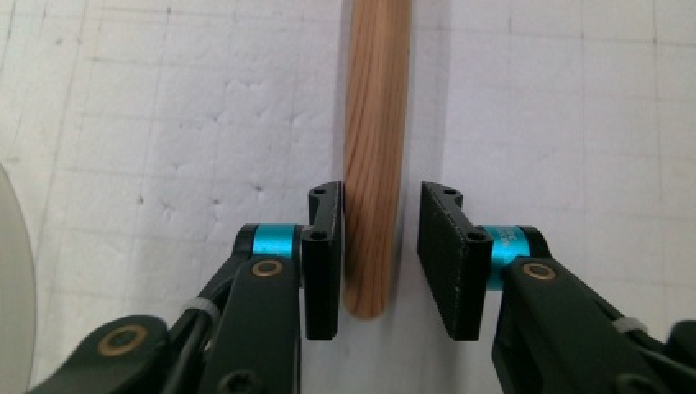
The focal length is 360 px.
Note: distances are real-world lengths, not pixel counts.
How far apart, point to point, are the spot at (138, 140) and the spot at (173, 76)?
1.0 in.
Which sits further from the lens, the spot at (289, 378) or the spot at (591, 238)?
The spot at (591, 238).
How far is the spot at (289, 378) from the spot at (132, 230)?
3.7 in.
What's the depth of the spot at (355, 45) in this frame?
3.8 in.
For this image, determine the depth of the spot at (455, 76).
4.7 in.
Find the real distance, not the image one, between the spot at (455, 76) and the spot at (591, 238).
2.7 in.
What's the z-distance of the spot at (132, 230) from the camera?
4.5 in.
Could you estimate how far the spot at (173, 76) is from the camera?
4.8 in.
